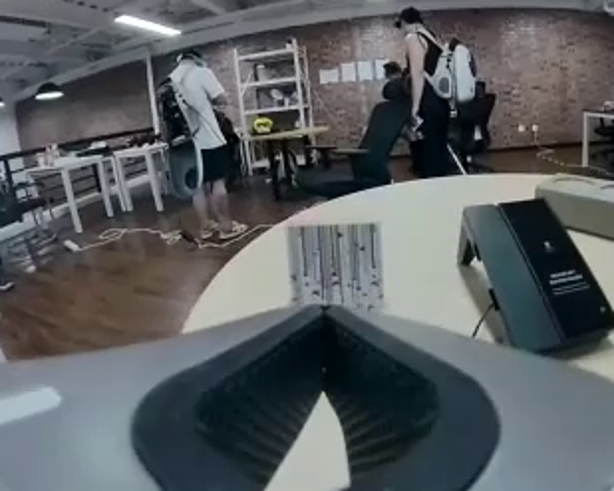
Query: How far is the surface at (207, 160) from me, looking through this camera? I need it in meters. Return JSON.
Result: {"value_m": 2.136}
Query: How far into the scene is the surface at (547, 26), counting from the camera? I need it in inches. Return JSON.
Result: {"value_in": 117.6}
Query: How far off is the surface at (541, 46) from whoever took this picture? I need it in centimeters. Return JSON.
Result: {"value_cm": 317.2}
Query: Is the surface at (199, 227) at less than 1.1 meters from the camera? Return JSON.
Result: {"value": false}
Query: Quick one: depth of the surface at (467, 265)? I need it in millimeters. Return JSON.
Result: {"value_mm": 406}
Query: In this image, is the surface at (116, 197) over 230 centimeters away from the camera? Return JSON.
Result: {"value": true}
